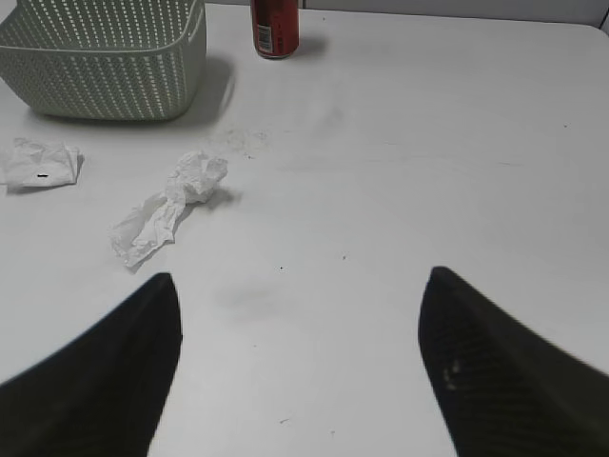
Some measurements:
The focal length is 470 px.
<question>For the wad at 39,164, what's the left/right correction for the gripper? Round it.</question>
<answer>Around 24 centimeters left.</answer>
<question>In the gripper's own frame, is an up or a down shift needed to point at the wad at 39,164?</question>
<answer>Move down.</answer>
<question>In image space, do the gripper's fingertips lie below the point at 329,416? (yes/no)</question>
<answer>No.</answer>
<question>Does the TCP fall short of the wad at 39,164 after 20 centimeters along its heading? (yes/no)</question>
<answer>Yes</answer>
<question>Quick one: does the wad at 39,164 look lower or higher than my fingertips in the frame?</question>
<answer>In the frame, the wad at 39,164 appears higher than the fingertips.</answer>
